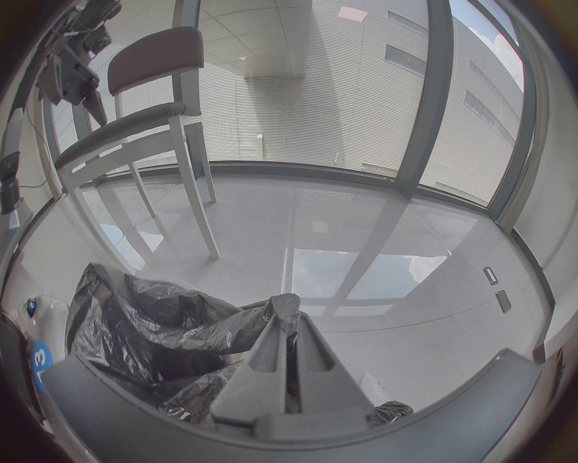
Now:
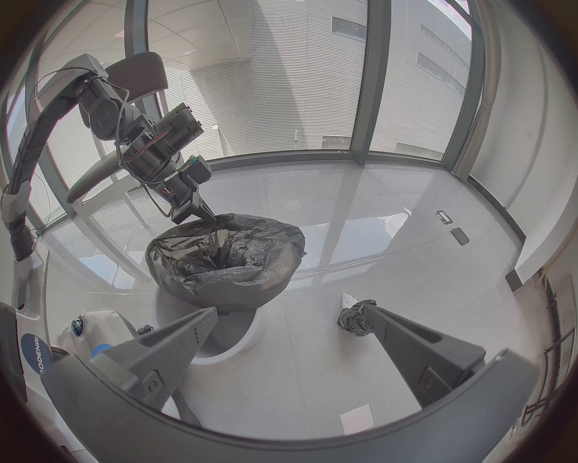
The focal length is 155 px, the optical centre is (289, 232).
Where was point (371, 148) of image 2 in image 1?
[420, 182]
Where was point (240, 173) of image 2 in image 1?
[269, 181]
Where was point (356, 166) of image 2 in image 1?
[401, 198]
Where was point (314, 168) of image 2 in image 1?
[355, 191]
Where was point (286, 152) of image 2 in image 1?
[326, 167]
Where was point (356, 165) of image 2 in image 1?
[401, 196]
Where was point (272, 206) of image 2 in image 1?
[297, 228]
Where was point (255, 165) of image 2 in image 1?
[288, 176]
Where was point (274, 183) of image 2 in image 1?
[305, 200]
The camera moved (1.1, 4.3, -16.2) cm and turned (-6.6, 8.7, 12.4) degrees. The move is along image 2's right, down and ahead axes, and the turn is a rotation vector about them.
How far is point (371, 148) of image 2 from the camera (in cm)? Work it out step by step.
Match in image 1: (420, 182)
Lens distortion: too large to triangulate
Estimated depth: about 112.8 cm
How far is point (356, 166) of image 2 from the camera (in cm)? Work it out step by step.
Match in image 1: (401, 198)
Lens distortion: too large to triangulate
Estimated depth: about 104.9 cm
